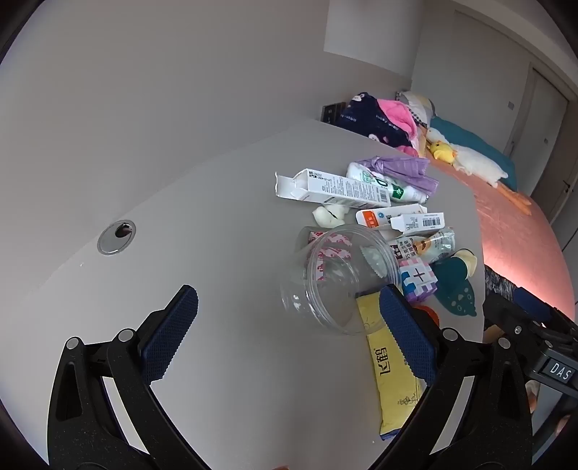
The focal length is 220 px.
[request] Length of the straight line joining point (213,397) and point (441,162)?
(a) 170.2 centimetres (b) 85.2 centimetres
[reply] (a)
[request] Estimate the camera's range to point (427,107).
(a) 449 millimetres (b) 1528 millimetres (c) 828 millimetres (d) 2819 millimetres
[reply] (b)
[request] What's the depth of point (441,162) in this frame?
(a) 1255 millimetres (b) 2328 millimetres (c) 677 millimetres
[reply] (a)
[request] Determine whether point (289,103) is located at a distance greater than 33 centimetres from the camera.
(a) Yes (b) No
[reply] (a)
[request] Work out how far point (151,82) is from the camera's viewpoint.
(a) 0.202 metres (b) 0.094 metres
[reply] (a)
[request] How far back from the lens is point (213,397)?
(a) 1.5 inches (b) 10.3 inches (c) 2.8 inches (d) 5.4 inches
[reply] (d)
